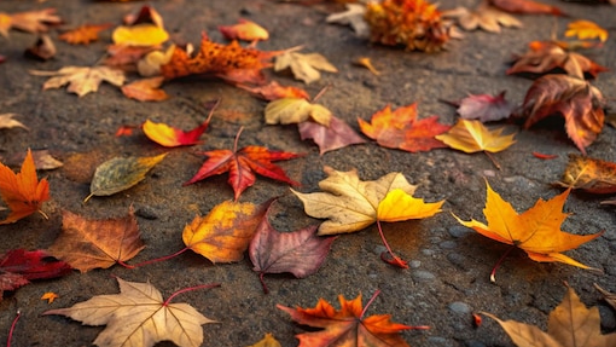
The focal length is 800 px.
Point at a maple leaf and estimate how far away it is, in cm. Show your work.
Location: (137, 323)
Edges: (44, 314), (214, 322)
Size in the image = sqrt((214 - 44)^2 + (322 - 314)^2) = 170 px
Physical size ≈ 10.3 cm
Depth = focal length * physical size / size in the image = 800 * 10.3 / 170 = 48.5 cm
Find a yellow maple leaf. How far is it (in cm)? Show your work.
Location: (529, 229)
Edges: (452, 213), (592, 239)
Size in the image = sqrt((592 - 452)^2 + (239 - 213)^2) = 142 px
Physical size ≈ 9.3 cm
Depth = focal length * physical size / size in the image = 800 * 9.3 / 142 = 52.4 cm
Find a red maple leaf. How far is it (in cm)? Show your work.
Location: (244, 166)
Edges: (185, 183), (300, 155)
Size in the image = sqrt((300 - 185)^2 + (183 - 155)^2) = 118 px
Physical size ≈ 9.3 cm
Depth = focal length * physical size / size in the image = 800 * 9.3 / 118 = 63.1 cm
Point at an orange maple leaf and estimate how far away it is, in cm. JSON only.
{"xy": [349, 341], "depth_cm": 46.7}
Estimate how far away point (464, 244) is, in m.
0.562
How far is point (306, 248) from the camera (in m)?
0.546
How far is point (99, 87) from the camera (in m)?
0.794
